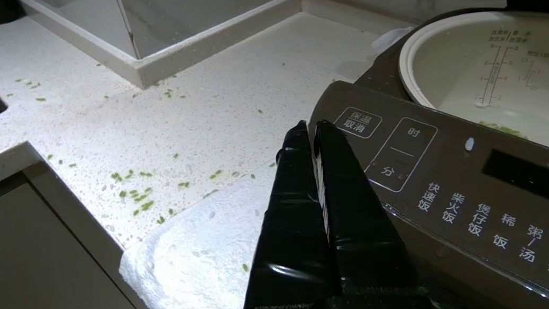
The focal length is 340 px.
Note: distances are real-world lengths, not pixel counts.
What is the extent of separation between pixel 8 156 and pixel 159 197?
25.2 centimetres

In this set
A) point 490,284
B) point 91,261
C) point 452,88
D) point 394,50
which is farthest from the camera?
point 91,261

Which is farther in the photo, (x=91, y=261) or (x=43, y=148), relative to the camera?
(x=91, y=261)

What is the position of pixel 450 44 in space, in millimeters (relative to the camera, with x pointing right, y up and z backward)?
(174, 109, -332)

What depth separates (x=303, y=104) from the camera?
1.723 feet

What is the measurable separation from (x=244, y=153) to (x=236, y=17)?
34.6 cm

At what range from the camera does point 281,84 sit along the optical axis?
22.43 inches

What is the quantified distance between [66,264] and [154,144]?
0.373m

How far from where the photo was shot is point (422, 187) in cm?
15.1

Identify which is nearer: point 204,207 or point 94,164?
point 204,207

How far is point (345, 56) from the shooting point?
0.627 m

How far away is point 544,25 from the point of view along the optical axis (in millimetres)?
319

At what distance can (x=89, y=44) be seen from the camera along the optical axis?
25.46 inches

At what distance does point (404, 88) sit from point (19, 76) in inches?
26.35

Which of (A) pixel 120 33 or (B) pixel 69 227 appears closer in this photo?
(A) pixel 120 33

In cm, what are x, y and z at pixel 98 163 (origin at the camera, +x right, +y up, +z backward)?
(-22.8, -1.2, -45.9)

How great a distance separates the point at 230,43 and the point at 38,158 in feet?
1.218

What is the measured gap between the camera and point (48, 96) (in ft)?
1.895

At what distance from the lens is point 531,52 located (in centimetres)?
34.2

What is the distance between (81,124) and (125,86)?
10.4 cm

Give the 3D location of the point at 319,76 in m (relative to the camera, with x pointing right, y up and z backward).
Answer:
(0.077, 0.130, -0.579)

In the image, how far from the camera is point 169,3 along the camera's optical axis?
557 mm

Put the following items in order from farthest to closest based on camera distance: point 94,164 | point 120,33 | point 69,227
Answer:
point 69,227 > point 120,33 > point 94,164
